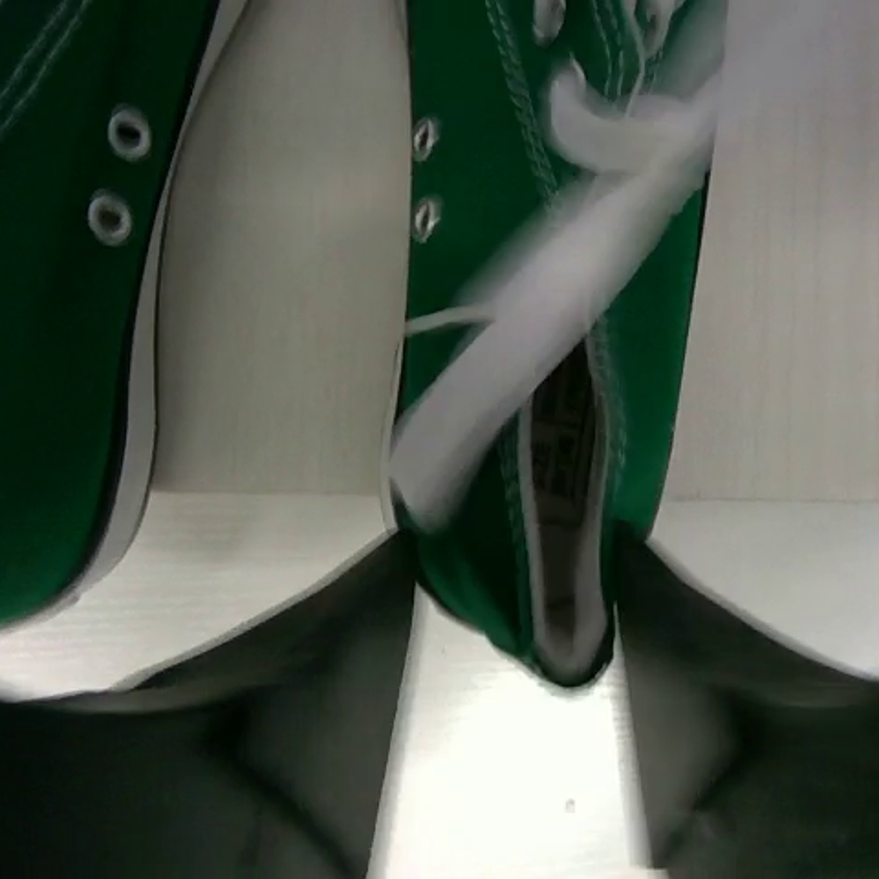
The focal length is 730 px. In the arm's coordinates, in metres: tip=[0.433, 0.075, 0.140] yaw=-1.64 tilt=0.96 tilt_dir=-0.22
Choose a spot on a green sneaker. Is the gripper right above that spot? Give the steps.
Green sneaker: pixel (74, 90)
Where the gripper would land: (514, 538)
Gap right in the image ≈ -0.081 m
Gap up in the image ≈ 0.081 m
Image right, in the arm's axes = (cos(yaw), sin(yaw)) = (cos(-1.64), sin(-1.64)) = (-0.069, -0.998)
Image up, in the arm's axes = (-sin(yaw), cos(yaw)) = (0.998, -0.069)
Move = gap right · image right + gap up · image up = -0.081 · (-0.069, -0.998) + 0.081 · (0.998, -0.069) = (0.086, 0.075) m
Target = tip + move = (0.433, 0.075) + (0.086, 0.075) = (0.519, 0.150) m
Distance to move = √(0.086² + 0.075²) = 0.114 m
Lined up (within 0.02 m)? 0.114 ≥ 0.02, so no
